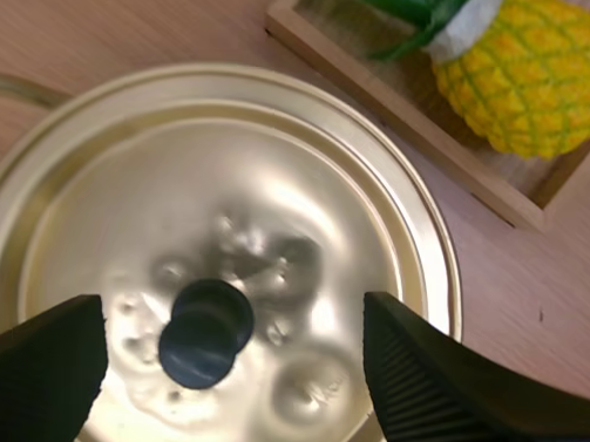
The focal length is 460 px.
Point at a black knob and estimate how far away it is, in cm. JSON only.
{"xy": [204, 333], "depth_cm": 12.4}
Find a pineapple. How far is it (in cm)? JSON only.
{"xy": [531, 69], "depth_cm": 16.0}
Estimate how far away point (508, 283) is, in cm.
23.2
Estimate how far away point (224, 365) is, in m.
0.12
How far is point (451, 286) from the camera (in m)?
0.16
